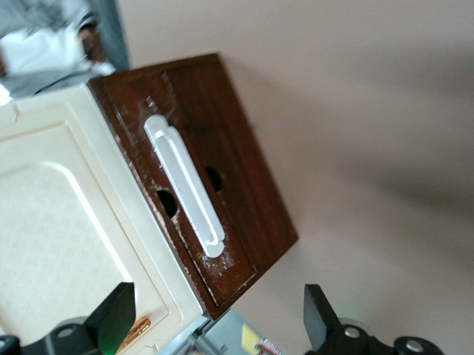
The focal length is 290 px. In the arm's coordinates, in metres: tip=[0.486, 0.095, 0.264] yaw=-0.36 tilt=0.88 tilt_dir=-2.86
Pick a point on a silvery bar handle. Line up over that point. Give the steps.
Silvery bar handle: at (170, 149)
Spot straight below the gripper: (396, 119)
Offset right in the picture ≈ -0.211 m
Offset up in the picture ≈ -0.050 m
Picture right, in the arm's axes = (cos(yaw), sin(yaw)) = (cos(-0.36), sin(-0.36)) = (0.936, -0.352)
Picture up, in the arm's axes = (-sin(yaw), cos(yaw)) = (0.352, 0.936)
Move = offset right * picture right + offset up * picture up = -0.211 * (0.936, -0.352) + (-0.050) * (0.352, 0.936) = (-0.215, 0.027) m
Goal = tip + move = (0.486, 0.095) + (-0.215, 0.027) = (0.271, 0.122) m
Distance to move = sqrt((-0.215)^2 + 0.027^2) = 0.217 m
Lined up before the move (within 0.02 m)? 0.217 >= 0.02, so no
